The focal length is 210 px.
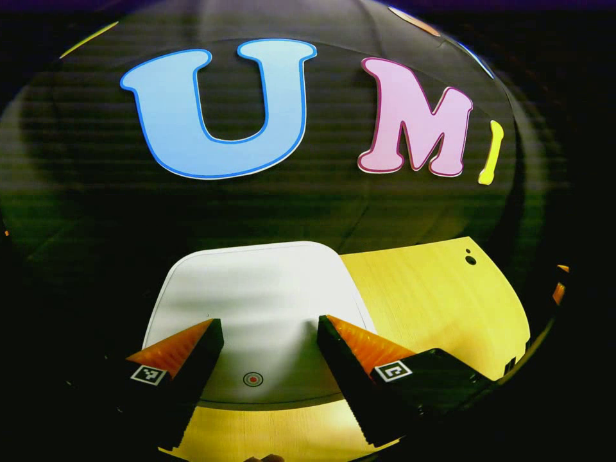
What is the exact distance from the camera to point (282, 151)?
33.9cm

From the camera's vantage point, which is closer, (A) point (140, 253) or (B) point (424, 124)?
(B) point (424, 124)

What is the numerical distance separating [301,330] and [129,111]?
1.413 feet

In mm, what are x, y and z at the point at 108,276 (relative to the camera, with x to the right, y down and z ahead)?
(-571, 152, 369)

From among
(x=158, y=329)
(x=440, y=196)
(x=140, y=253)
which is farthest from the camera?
(x=440, y=196)

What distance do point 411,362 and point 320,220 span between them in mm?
438

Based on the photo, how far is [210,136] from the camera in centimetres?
27.6

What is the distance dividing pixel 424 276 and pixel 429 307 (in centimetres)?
12.9

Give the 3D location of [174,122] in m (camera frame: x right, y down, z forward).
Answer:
(-0.201, -0.203, 0.232)

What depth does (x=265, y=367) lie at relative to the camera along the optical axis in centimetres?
13.0

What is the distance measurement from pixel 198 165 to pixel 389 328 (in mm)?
587

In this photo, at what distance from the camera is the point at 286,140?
0.33m

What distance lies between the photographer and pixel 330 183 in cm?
42.1

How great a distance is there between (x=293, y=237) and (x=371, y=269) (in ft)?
0.91

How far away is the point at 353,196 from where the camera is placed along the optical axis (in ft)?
1.52

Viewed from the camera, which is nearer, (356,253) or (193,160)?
(193,160)

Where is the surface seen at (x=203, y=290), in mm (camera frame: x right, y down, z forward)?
(-113, 76, 197)

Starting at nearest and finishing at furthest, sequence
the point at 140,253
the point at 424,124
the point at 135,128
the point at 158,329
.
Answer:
the point at 158,329 → the point at 135,128 → the point at 424,124 → the point at 140,253

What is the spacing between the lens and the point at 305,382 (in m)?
0.12

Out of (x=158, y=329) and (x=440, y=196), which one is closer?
(x=158, y=329)

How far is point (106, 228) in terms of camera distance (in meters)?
0.30

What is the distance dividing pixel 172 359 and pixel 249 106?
36.4cm

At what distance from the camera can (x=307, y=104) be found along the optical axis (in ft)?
0.95
